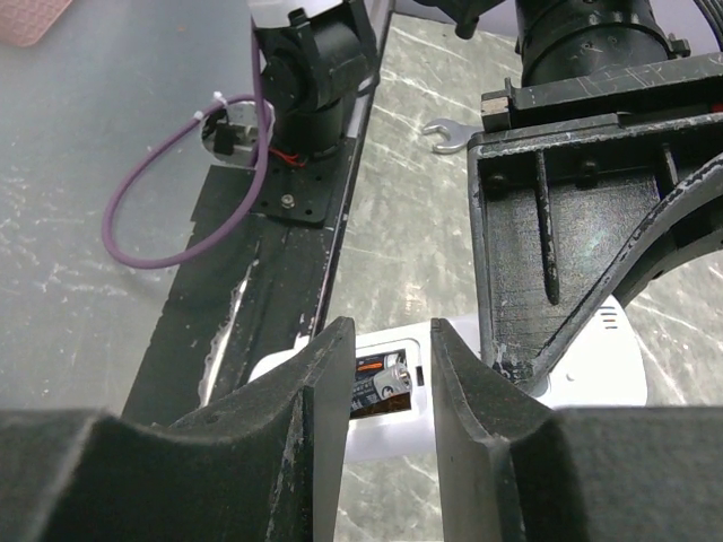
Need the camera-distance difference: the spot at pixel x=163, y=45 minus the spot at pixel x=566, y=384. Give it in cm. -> approx. 40.6 cm
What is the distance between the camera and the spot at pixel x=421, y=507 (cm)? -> approx. 34.3 cm
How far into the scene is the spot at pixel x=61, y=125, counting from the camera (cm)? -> approx. 48.7 cm
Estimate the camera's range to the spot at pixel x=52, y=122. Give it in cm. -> approx. 48.9 cm
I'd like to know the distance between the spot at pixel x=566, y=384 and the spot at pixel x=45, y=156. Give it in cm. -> approx. 49.3 cm
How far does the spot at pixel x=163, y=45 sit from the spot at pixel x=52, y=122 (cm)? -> approx. 14.4 cm
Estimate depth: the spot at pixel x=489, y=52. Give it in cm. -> approx. 59.6 cm
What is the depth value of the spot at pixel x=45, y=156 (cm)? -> approx. 46.8 cm
